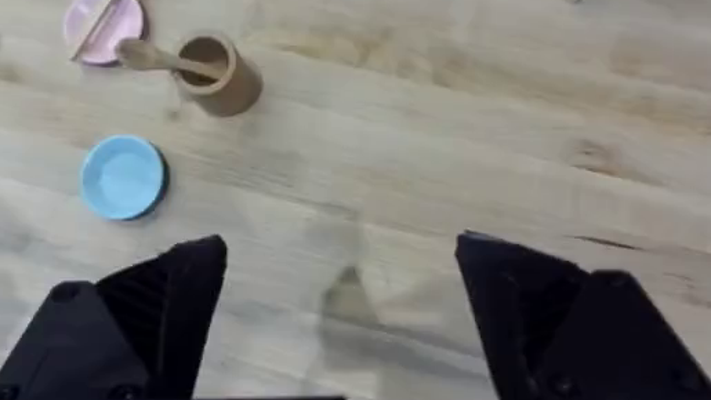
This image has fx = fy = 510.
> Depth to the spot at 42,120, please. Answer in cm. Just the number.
47.8
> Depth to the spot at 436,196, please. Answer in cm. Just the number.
44.9
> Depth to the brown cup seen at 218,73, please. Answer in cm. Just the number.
45.3
